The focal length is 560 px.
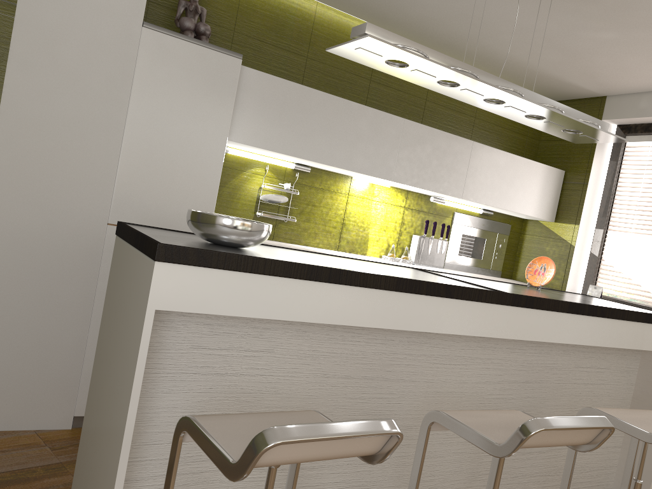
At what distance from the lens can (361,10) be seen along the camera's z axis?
12.0 feet

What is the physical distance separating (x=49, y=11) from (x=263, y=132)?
1227 mm

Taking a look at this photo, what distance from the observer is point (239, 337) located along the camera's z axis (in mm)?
2017

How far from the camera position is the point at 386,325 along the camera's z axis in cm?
208

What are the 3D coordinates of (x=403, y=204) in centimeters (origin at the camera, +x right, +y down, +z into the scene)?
(60, -31, 431)

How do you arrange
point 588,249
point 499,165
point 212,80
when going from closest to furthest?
1. point 212,80
2. point 499,165
3. point 588,249

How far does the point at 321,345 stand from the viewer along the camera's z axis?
2.20 meters

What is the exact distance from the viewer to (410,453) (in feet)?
8.20

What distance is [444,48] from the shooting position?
13.4 ft

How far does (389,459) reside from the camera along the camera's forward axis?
96.2 inches

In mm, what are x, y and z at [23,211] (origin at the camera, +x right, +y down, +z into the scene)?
(-1413, -153, 2640)

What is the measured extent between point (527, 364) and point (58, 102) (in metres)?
2.59

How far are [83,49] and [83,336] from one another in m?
1.40

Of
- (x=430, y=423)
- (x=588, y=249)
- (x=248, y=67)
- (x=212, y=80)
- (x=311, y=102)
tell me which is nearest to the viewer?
(x=430, y=423)

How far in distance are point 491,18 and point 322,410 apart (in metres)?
2.53

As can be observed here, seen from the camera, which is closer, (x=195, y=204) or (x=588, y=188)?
(x=195, y=204)

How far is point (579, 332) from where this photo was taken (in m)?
2.65

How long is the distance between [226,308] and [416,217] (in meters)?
2.84

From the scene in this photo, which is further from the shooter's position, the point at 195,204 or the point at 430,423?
the point at 195,204

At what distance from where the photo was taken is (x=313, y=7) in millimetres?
3732

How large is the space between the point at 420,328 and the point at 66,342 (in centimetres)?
178

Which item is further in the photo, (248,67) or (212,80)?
(248,67)

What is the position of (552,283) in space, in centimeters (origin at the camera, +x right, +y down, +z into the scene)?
(186, 32, 464)
